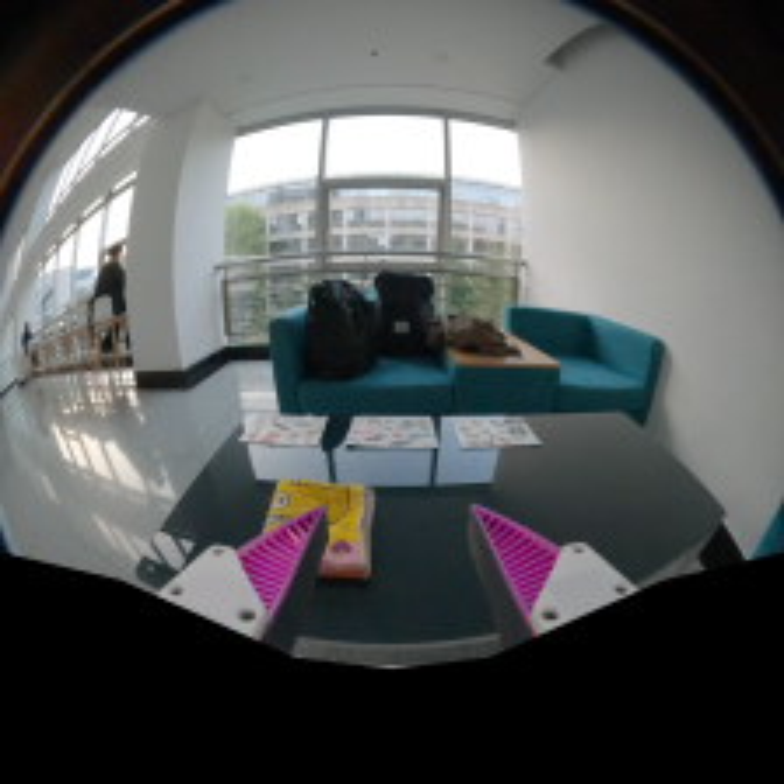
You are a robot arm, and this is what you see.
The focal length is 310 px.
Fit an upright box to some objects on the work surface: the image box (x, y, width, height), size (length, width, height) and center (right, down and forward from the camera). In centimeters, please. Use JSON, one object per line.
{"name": "yellow and pink package", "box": [262, 480, 112, 98], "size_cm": [17.8, 15.7, 4.2], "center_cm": [-12.0, 20.8, 42.3]}

